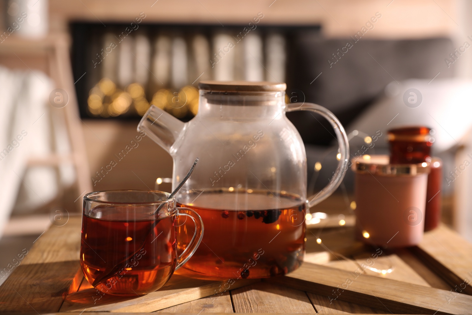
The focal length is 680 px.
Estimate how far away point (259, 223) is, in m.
0.65
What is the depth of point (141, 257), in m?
0.59
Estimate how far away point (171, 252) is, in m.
0.61
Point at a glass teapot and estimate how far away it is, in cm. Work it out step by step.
Pixel: (244, 177)
Opposite edges: (225, 82), (262, 276)
Apparent size = sqrt((262 - 225)**2 + (276 - 82)**2) = 197 px
Real size ~ 19.6 cm
Depth = focal length * real size / apparent size = 680 * 19.6 / 197 = 67.7 cm
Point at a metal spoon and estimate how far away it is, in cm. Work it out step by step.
Pixel: (179, 185)
Opposite edges: (155, 214), (198, 158)
Apparent size = sqrt((198 - 155)**2 + (214 - 158)**2) = 71 px
Real size ~ 6.5 cm
Depth = focal length * real size / apparent size = 680 * 6.5 / 71 = 62.3 cm
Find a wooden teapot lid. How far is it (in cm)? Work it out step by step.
Pixel: (242, 86)
Opposite edges: (198, 85), (286, 87)
Apparent size = sqrt((286 - 198)**2 + (87 - 85)**2) = 88 px
Real size ~ 8.4 cm
Depth = focal length * real size / apparent size = 680 * 8.4 / 88 = 64.9 cm
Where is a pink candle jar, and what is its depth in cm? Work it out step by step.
Pixel: (390, 201)
Opposite edges: (383, 156), (396, 246)
Apparent size = sqrt((396 - 383)**2 + (246 - 156)**2) = 91 px
Real size ~ 10.4 cm
Depth = focal length * real size / apparent size = 680 * 10.4 / 91 = 77.7 cm
